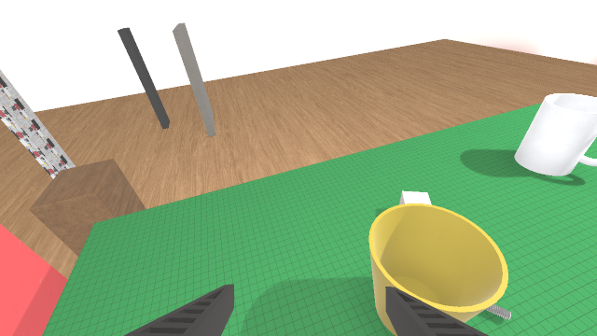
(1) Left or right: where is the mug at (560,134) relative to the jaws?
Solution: From what I can see, right.
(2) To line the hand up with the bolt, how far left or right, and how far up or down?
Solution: Move 168 mm to the right and 62 mm down to align with the bolt.
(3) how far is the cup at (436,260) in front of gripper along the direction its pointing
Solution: About 115 mm, forward only.
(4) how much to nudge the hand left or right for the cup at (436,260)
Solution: Close to 118 mm to the right.
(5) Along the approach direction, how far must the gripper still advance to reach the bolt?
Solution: 107 mm from the fingertips.
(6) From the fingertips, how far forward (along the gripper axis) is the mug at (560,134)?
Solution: Something like 222 mm.
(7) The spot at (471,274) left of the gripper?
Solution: Nope.
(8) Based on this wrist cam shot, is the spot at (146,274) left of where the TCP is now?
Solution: Yep.
